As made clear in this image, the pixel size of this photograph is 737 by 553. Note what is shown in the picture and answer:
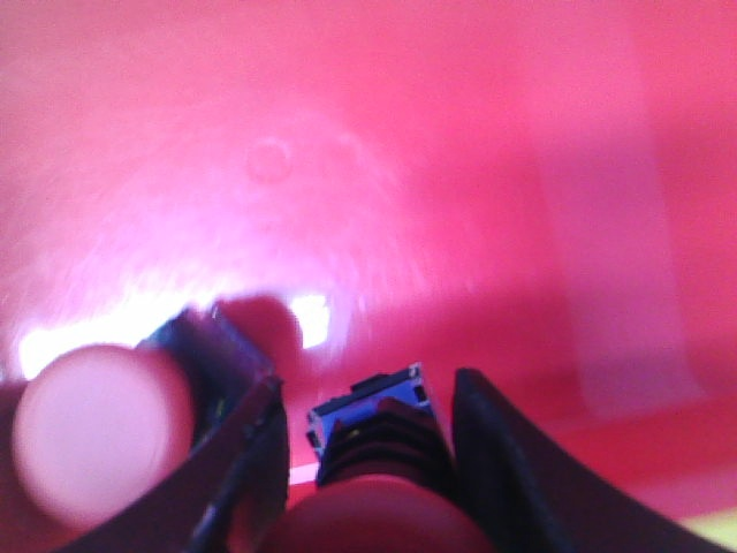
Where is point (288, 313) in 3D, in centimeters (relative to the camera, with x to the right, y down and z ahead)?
(-2.6, 1.7, 19.4)

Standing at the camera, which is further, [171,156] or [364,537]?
[171,156]

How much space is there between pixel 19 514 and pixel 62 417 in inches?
4.37

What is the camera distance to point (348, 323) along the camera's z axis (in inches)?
7.63

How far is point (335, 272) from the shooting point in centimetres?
19.4

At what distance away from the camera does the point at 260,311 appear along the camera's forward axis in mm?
195

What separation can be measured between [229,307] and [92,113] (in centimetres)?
8.2

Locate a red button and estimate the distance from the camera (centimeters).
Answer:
(375, 519), 7.5 centimeters

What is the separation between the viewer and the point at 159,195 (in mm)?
197

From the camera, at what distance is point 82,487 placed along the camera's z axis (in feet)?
0.39

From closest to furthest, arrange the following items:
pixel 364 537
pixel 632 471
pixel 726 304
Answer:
pixel 364 537, pixel 632 471, pixel 726 304

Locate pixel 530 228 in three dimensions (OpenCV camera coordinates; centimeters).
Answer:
(5.6, -1.2, 19.1)

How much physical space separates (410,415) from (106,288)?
0.432 feet

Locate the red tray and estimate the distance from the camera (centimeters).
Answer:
[484,151], 19.2 centimeters

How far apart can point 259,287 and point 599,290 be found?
114 mm

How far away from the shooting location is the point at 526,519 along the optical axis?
0.226 feet

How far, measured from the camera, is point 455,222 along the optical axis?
192 millimetres

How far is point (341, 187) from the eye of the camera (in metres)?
0.19

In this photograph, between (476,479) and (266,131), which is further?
(266,131)
